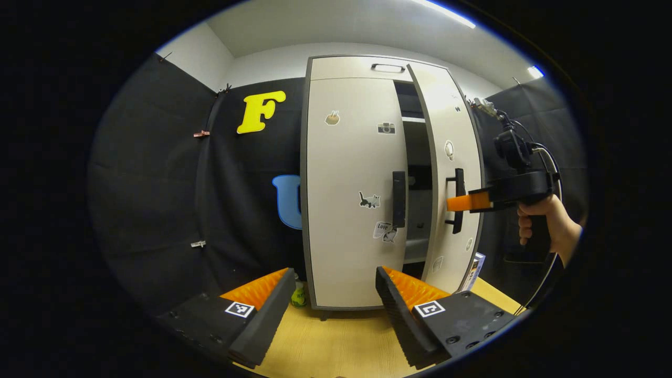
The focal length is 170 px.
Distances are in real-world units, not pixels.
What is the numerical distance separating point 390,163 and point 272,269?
0.888m

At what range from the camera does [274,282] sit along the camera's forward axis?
11.2cm

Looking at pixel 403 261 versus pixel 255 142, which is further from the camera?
pixel 255 142

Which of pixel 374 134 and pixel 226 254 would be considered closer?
pixel 374 134

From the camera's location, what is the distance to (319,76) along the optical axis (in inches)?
15.70

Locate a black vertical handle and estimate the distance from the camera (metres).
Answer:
(399, 199), 0.357 metres

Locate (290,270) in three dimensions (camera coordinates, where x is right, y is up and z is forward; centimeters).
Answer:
(-4.1, -8.3, 13.5)

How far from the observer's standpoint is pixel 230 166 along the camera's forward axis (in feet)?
2.589

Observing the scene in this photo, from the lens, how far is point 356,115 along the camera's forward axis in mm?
394

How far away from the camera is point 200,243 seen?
0.671 m

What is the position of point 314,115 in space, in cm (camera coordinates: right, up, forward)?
(-5.5, 22.7, 40.1)

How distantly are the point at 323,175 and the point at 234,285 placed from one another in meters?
1.055

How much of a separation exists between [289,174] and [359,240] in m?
0.550

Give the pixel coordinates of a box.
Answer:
[475, 271]

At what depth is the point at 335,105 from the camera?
0.397m

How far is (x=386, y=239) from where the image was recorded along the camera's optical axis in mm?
397

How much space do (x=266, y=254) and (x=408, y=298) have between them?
91.5 cm

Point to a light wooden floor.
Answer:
[341,336]

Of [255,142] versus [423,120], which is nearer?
[423,120]

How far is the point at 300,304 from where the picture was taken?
52.4 centimetres

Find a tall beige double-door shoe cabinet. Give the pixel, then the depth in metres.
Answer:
(352, 157), 0.397 metres
